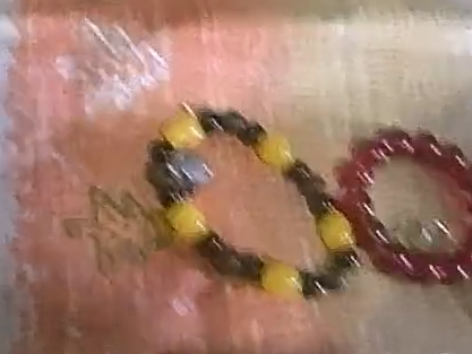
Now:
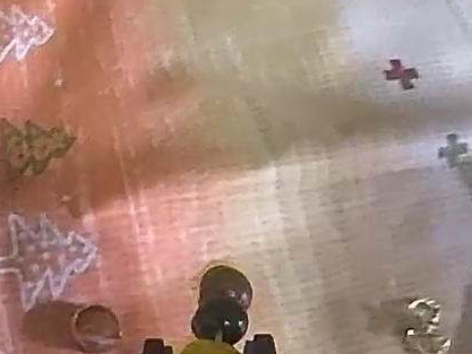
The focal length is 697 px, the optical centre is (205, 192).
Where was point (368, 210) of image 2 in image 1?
[424, 81]
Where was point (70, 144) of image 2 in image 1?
out of view
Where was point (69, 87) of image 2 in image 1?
out of view
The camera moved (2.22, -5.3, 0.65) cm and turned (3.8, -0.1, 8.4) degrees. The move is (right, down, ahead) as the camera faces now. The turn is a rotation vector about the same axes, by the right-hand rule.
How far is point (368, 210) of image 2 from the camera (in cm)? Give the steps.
In image 1: (424, 81)
Lens distortion: too large to triangulate
Depth ~ 30.3 cm
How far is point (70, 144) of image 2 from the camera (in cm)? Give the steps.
In image 1: out of view, so can't triangulate
Depth ~ 31.2 cm
